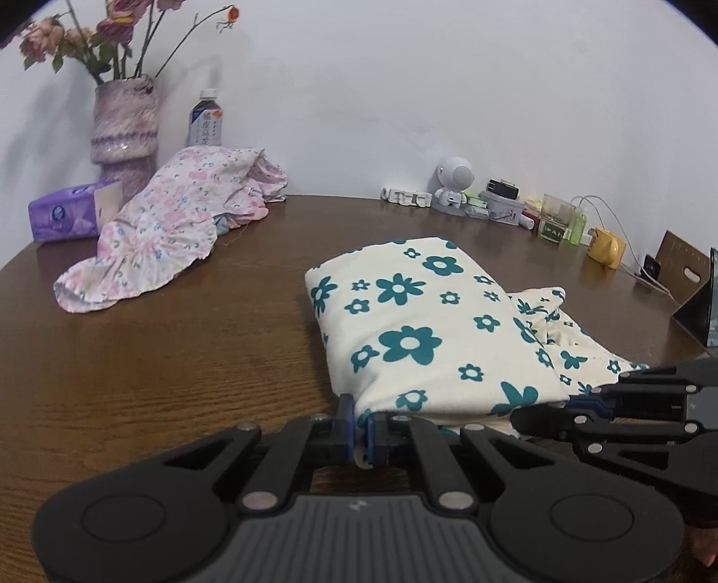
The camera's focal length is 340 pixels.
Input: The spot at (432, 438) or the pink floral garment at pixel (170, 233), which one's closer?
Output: the spot at (432, 438)
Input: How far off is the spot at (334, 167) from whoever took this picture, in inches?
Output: I'd say 25.1 inches.
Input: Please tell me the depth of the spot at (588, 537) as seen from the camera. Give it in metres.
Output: 0.040 metres or so.
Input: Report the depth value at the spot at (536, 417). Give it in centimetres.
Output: It's 14.7 centimetres away.
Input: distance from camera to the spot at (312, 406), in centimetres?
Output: 18.6 centimetres, roughly.
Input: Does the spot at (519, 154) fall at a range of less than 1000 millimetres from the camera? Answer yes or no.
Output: Yes
